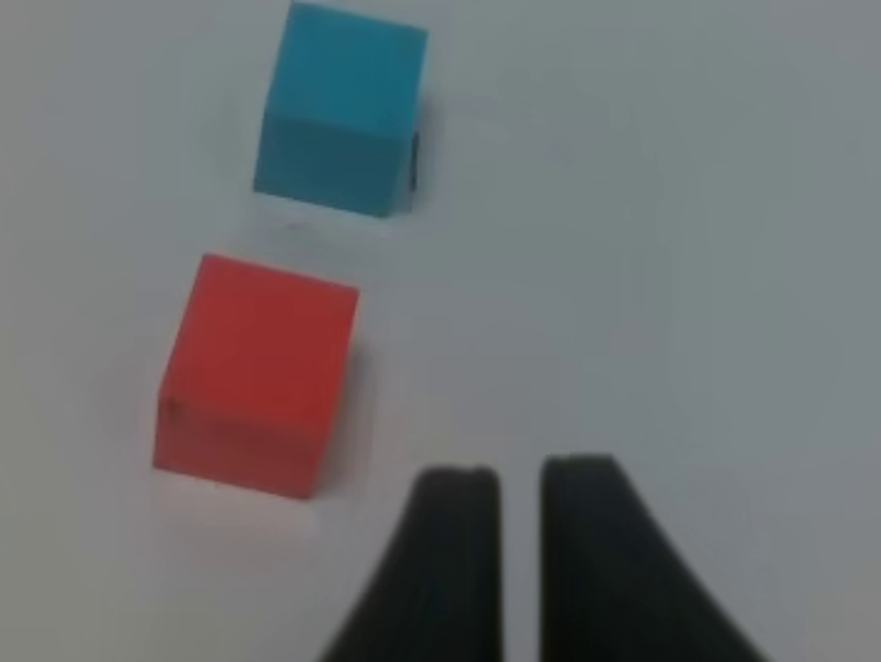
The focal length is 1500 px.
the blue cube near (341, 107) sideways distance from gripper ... Left 2.5 centimeters
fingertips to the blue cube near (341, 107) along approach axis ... 28.6 centimeters
